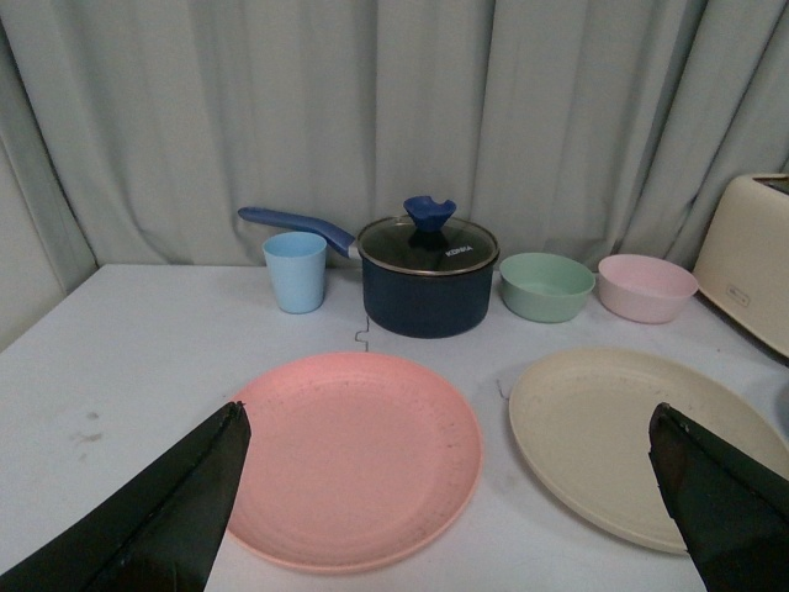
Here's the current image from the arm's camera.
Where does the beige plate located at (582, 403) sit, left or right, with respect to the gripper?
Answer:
right
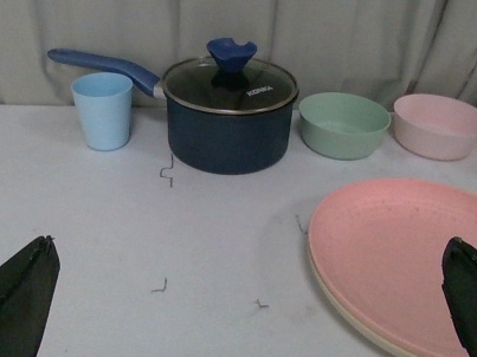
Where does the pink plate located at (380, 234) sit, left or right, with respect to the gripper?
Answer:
right
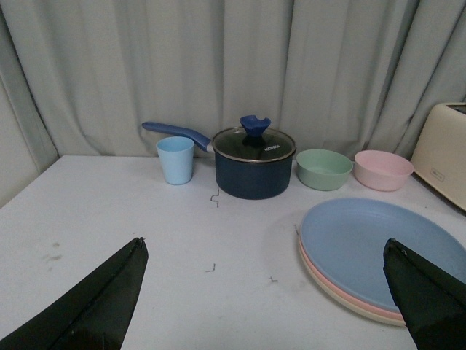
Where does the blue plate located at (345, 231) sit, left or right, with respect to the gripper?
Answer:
right
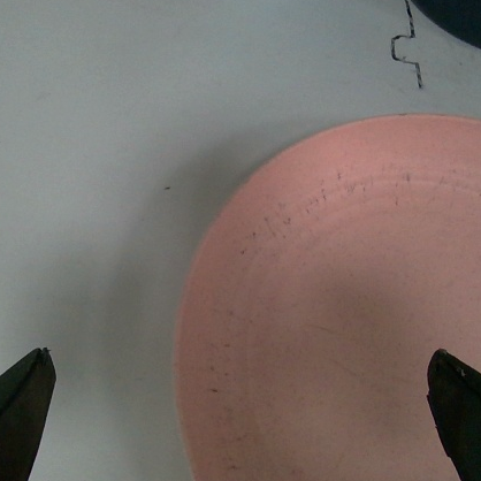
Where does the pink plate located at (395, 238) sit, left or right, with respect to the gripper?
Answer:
right
